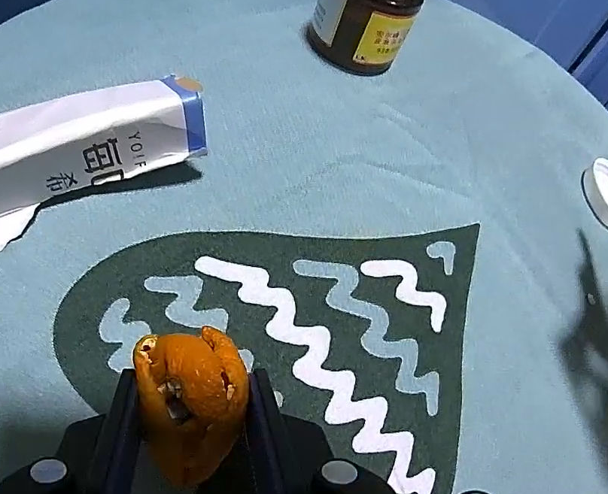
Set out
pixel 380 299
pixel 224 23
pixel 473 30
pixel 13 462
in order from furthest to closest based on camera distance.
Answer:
pixel 473 30 → pixel 224 23 → pixel 380 299 → pixel 13 462

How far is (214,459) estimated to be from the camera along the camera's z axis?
10.7 cm

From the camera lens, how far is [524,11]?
0.61 metres

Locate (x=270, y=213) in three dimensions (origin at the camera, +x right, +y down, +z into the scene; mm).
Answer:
(-12, -12, 164)

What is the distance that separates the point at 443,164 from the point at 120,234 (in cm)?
13.7

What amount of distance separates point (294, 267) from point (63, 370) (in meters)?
0.08

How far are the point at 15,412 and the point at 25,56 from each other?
157mm

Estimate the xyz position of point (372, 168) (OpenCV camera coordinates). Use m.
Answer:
(0.028, -0.032, 0.185)

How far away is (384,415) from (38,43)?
8.44 inches

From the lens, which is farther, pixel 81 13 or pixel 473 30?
pixel 473 30

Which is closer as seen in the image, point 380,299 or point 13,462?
point 13,462

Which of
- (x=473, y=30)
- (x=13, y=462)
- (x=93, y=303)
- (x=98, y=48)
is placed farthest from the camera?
(x=473, y=30)

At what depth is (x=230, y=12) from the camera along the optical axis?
0.692 feet

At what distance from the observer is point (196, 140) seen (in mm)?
147

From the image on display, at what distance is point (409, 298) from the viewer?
0.16 meters

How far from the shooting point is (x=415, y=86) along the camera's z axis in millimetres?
216

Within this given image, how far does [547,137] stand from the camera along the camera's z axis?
23.3 cm

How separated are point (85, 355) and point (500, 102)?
0.23 m

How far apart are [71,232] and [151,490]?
0.290ft

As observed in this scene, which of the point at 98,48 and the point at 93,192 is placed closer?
the point at 93,192

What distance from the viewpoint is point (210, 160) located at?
167mm

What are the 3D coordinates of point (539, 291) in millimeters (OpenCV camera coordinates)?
(104, 17, 184)

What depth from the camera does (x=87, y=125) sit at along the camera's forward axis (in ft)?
0.41
